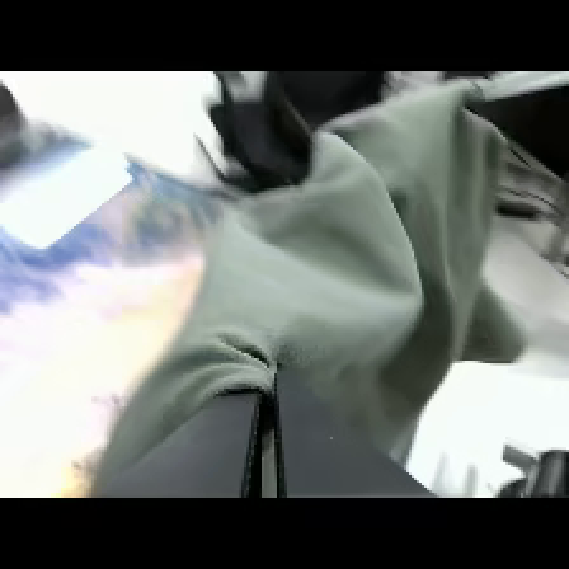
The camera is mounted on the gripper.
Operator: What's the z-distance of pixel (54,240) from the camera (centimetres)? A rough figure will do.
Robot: About 109 centimetres
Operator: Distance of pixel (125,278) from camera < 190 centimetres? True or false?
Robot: True
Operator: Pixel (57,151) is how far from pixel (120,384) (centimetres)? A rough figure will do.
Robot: About 65 centimetres
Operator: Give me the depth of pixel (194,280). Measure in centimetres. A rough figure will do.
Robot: About 107 centimetres
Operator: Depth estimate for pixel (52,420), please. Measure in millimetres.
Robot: About 820 millimetres
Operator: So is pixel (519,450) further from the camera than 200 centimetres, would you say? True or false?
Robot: False
